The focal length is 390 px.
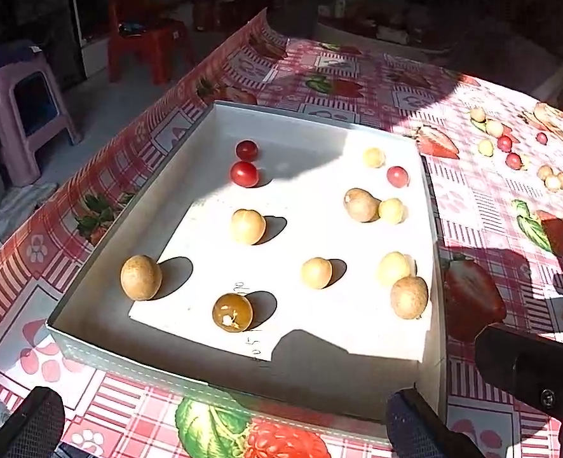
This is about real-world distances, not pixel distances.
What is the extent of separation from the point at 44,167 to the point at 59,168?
0.07 metres

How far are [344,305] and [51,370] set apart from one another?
0.19m

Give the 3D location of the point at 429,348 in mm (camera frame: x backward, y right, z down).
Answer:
(-215, 90, 68)

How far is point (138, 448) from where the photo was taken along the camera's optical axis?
16.4 centimetres

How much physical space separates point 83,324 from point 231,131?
0.859ft

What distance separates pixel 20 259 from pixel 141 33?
2.03 meters

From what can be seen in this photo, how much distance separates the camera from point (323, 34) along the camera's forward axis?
6.140ft

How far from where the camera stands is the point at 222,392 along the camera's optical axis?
0.17m

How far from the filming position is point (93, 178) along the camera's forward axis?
0.27 metres

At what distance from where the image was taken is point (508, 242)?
1.084ft

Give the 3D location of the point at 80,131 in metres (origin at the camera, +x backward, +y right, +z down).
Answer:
(-1.535, -0.865, -0.453)

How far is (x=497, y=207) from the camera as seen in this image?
0.37 m

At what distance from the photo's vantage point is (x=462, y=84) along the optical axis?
0.68 metres

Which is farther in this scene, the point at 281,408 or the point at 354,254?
the point at 354,254

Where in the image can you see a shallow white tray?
(119, 256)

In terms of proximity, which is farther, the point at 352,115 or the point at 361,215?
the point at 352,115

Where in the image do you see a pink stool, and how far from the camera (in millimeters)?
(24, 110), 1197 millimeters

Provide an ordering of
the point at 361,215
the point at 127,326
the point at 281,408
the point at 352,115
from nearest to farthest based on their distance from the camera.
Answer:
the point at 281,408 → the point at 127,326 → the point at 361,215 → the point at 352,115

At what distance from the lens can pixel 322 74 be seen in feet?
1.96
